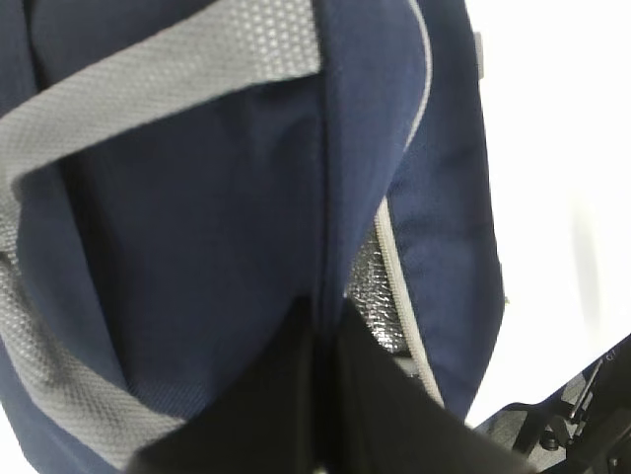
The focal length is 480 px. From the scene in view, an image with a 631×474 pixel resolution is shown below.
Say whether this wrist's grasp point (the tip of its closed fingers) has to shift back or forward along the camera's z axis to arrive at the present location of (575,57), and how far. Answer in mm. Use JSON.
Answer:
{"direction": "forward", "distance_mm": 386}

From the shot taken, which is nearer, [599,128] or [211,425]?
[211,425]

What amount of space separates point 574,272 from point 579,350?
0.09 meters

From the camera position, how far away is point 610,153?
0.56 meters

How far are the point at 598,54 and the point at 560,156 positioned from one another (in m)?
0.12

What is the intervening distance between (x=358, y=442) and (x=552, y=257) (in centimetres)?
51.5

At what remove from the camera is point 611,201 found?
1.850 ft

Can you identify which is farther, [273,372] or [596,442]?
[596,442]

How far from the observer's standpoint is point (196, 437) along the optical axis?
0.06 m

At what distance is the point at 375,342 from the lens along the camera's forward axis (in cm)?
9.5

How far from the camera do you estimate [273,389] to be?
0.08 meters

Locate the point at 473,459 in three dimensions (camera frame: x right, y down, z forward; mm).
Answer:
(19, 28, 58)

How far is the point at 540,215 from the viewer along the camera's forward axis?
502 mm

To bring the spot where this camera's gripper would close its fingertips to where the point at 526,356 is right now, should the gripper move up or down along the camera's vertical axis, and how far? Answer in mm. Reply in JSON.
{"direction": "down", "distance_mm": 108}

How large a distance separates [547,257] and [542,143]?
118 millimetres

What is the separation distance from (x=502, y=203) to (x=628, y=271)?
0.789 ft

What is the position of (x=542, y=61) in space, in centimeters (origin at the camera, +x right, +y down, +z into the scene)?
(22.4, -15.7, 48.2)

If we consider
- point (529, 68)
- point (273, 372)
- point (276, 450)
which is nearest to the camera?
point (276, 450)

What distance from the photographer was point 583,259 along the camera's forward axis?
1.779 feet

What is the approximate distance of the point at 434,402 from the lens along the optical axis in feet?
0.25

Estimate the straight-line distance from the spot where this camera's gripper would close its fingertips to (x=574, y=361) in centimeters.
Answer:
52.9

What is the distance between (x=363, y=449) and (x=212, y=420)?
2.1 centimetres

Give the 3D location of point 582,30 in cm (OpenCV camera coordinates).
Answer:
(27.8, -19.9, 51.1)

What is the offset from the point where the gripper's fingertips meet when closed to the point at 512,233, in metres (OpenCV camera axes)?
(0.192, -0.019, 0.361)

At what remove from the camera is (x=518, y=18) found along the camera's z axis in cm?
46.1

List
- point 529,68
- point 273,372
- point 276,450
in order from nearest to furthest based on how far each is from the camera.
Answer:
1. point 276,450
2. point 273,372
3. point 529,68

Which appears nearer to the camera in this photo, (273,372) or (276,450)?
(276,450)
